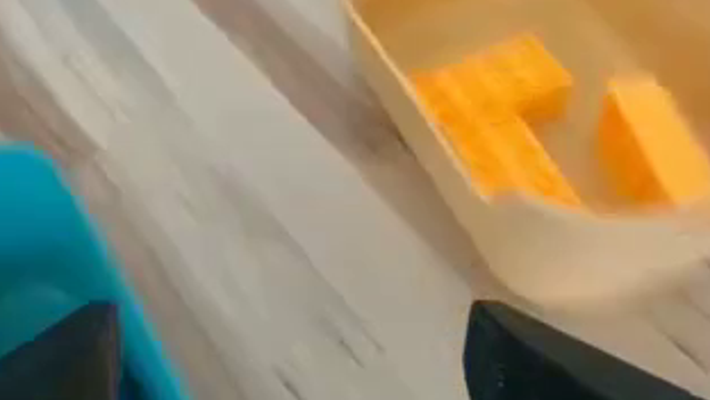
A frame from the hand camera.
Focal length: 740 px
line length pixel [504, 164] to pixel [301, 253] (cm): 8.9
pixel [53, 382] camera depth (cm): 7.3
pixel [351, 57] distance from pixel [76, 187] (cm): 15.5
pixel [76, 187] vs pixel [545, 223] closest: pixel [545, 223]
